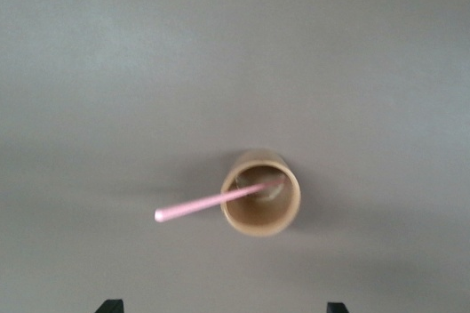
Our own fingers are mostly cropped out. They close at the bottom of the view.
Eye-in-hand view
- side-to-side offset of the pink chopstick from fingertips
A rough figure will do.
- Left: 48 millimetres.
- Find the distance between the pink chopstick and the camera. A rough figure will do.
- 286 millimetres.
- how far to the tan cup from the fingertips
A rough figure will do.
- 252 millimetres.
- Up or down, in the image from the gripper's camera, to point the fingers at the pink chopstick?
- Up.
